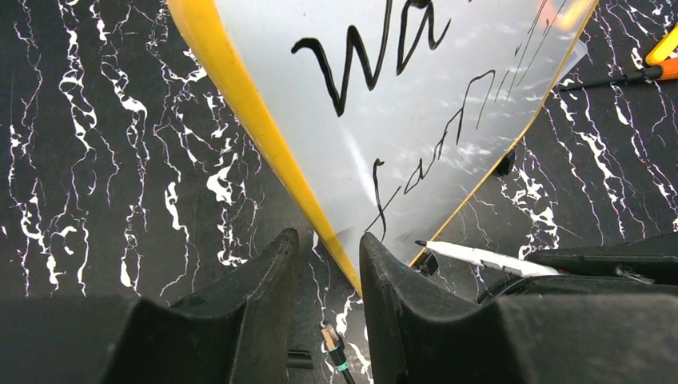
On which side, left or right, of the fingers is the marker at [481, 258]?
Hmm, right.

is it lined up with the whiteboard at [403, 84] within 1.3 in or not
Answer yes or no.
no

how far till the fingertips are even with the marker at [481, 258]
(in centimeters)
The marker at [481, 258] is 2.1 cm ahead.

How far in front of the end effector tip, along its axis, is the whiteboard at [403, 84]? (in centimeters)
1.7 cm.

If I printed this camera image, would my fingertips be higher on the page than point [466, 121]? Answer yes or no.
No.

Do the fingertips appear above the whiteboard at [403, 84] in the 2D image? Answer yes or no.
No.

